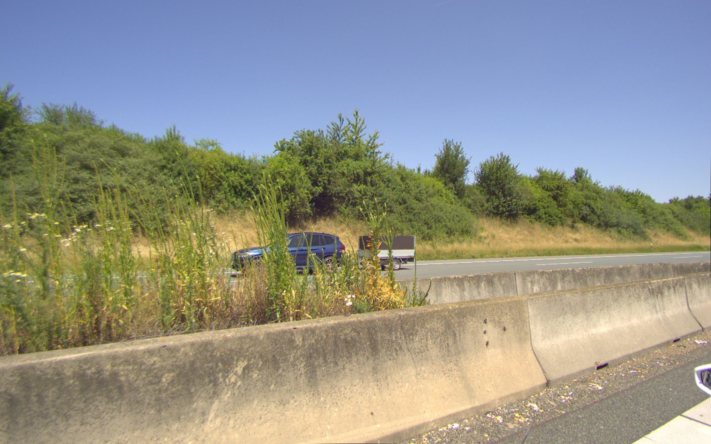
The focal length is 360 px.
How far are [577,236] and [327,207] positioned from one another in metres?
32.2

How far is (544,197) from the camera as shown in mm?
46239

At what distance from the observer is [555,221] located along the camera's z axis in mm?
46321

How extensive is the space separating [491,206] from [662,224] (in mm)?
39400

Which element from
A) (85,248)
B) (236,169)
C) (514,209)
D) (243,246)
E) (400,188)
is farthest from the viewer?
(514,209)

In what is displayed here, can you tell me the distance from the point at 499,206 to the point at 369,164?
689 inches

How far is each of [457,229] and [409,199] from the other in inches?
202

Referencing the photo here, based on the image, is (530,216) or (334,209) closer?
(334,209)

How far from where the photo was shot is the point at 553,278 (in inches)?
274

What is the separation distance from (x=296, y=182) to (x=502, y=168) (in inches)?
1037

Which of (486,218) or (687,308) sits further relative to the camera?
(486,218)

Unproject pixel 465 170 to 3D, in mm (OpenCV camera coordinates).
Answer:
(11858, -5823, 40345)

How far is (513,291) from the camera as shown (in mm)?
6387

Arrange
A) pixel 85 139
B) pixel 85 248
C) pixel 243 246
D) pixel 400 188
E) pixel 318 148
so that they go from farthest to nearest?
pixel 400 188 > pixel 318 148 > pixel 85 139 > pixel 243 246 > pixel 85 248

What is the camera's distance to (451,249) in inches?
1093

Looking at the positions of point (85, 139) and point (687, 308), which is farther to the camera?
point (85, 139)

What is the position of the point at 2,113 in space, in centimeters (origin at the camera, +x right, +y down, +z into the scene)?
(-2200, -661, 2258)

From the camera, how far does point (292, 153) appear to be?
2894 cm

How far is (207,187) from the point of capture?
2619 centimetres

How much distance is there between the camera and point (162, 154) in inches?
983

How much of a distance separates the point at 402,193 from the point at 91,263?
3083 cm

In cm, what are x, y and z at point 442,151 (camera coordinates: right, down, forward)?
(895, -755, 3889)

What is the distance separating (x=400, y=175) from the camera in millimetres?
34816
